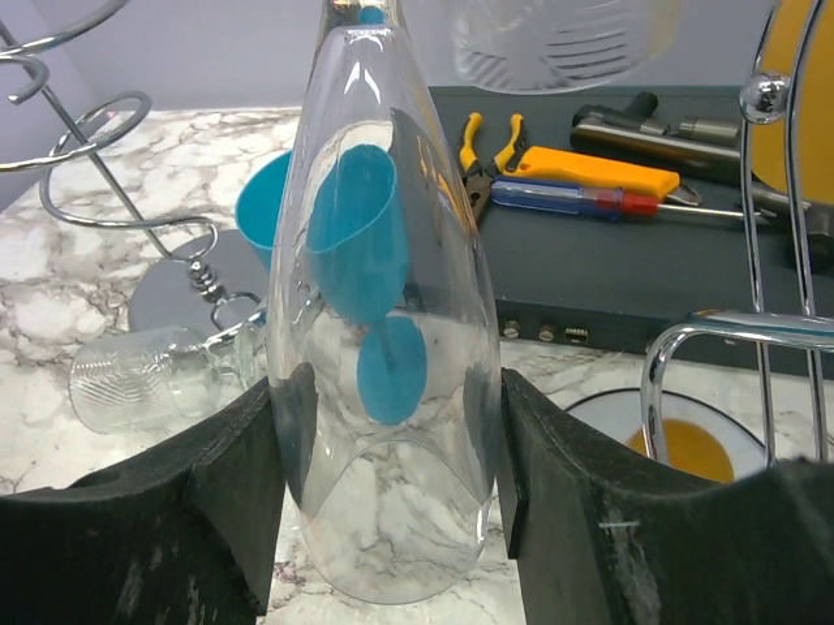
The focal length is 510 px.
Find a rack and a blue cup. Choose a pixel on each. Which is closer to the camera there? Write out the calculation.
Rack: at (184, 280), depth: about 43.8 cm
Blue cup: at (357, 240), depth: about 8.6 cm
Depths: 8.6 < 43.8
Answer: blue cup
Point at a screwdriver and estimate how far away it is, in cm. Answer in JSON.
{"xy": [531, 194], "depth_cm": 38.4}
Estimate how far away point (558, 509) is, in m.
0.078
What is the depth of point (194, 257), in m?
0.411
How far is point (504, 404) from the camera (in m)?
0.123
